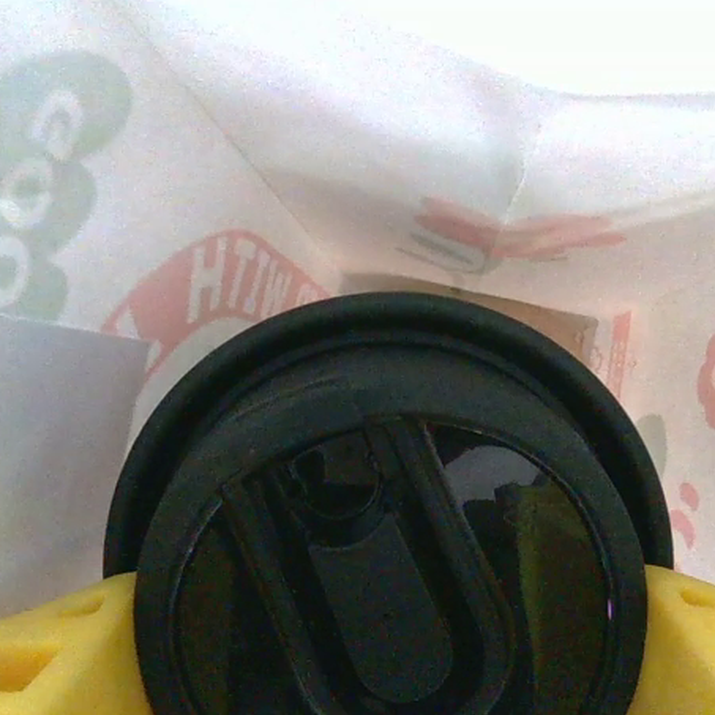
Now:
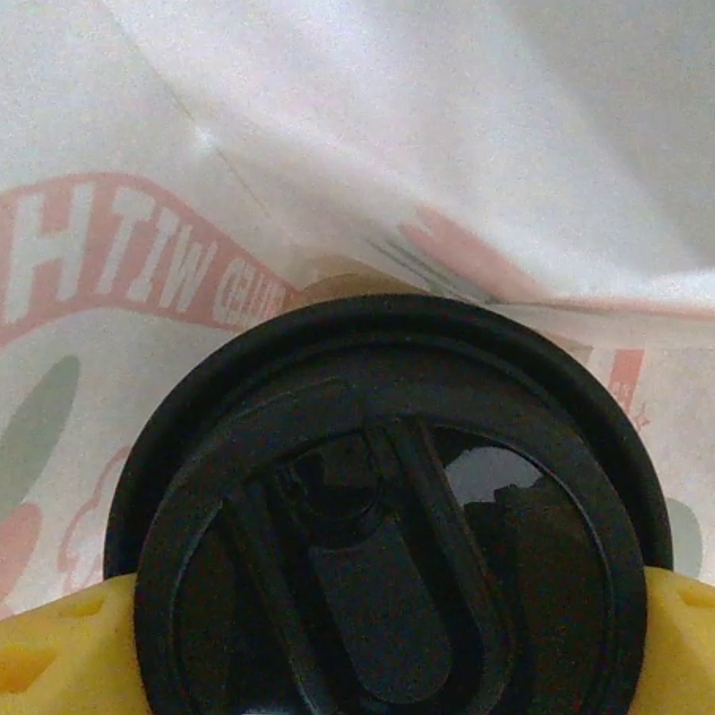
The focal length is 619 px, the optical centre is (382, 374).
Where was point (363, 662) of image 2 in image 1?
moved
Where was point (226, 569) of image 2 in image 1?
moved
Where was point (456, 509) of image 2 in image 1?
moved
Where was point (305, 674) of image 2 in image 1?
moved
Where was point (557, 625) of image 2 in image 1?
moved
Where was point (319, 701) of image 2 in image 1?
moved
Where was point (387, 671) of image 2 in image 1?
moved
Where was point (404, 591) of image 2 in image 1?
moved
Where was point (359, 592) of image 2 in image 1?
moved
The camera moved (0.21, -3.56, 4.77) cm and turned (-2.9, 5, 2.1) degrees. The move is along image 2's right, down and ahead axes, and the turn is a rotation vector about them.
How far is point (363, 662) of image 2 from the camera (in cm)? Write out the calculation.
Match in image 1: it moved, so can't triangulate
Depth ≈ 8.2 cm
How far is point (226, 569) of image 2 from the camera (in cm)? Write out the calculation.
Match in image 1: it moved, so can't triangulate
Depth ≈ 8.0 cm
